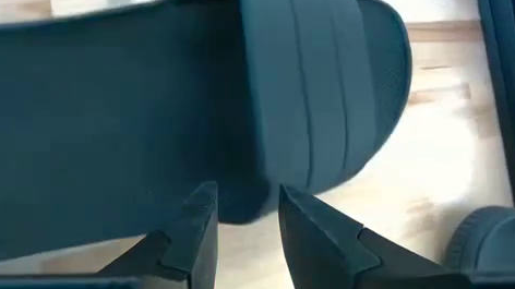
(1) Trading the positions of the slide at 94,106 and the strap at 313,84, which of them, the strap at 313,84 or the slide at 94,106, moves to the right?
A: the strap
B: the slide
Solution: B
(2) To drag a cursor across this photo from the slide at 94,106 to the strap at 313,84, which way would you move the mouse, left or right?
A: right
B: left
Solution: A
